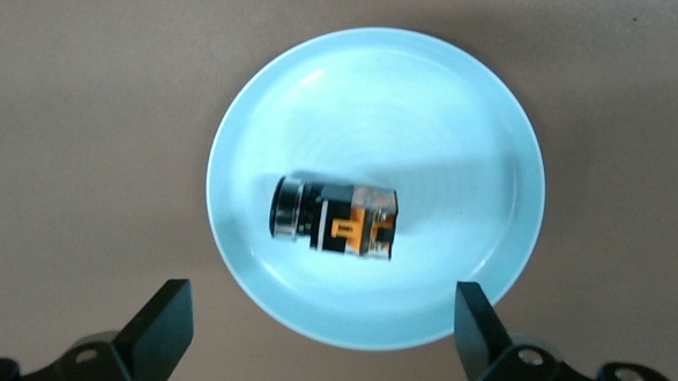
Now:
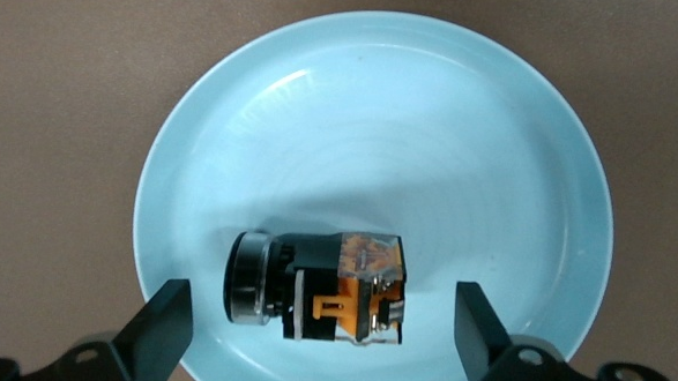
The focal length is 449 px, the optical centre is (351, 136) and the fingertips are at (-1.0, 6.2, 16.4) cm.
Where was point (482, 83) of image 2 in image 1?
[464, 86]
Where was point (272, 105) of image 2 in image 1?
[312, 88]
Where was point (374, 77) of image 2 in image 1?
[387, 74]
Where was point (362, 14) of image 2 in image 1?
[382, 29]
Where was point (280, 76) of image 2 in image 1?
[319, 67]
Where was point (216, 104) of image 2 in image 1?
[273, 84]
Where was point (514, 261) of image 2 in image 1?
[476, 218]
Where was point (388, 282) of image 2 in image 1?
[385, 215]
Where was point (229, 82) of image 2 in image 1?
[285, 69]
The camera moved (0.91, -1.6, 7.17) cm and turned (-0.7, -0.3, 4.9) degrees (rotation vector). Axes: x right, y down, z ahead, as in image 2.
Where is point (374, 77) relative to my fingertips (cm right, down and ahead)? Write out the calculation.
Match in image 1: (387, 74)
Lens distortion: small
With the camera's turn undone = (387, 74) rotated by (0.7, 0.3, -4.9) degrees = (384, 65)
Parallax in y = 65 - 77 = -12 px
Pixels from centre = 65 - 136 = -71 px
Depth = (focal length * move down - pixels from centre * move ahead) / parallax = (449 * (-1.6) - (-71) * 7.17) / (-12) = (-718.4 - (-509.07)) / (-12) = -209.33 / (-12) = 17.4 cm
Right of the camera = (x - centre x) * depth / focal length = (374 - 351) * 17.4 / 449 = 0.9 cm
Down from the camera = (y - centre y) * depth / focal length = (77 - 136) * 17.4 / 449 = -2.3 cm
From the fingertips = (right, down, depth) - fingertips = (0.9, -2.3, 17.4) - (-1.0, 6.2, 16.4) = (1.9, -8.5, 1.0) cm
Would closing now pinch that exact spot? no
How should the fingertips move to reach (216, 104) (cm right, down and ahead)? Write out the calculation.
Match in image 1: (273, 84)
Lens distortion: small
With the camera's turn undone = (273, 84) rotated by (0.7, 0.3, -4.9) degrees = (271, 85)
Parallax in x = 271 - 216 = 55 px
Pixels from centre = 271 - 351 = -80 px
Depth = (focal length * move right - pixels from centre * move ahead) / parallax = (449 * 0.91 - (-80) * 7.17) / 55 = (408.59 - (-573.6)) / 55 = 982.19 / 55 = 17.9 cm
Right of the camera = (x - centre x) * depth / focal length = (216 - 351) * 17.9 / 449 = -5.4 cm
Down from the camera = (y - centre y) * depth / focal length = (104 - 136) * 17.9 / 449 = -1.3 cm
From the fingertips = (right, down, depth) - fingertips = (-5.4, -1.3, 17.9) - (-1.0, 6.2, 16.4) = (-4.4, -7.5, 1.5) cm
Would closing now pinch that exact spot? no
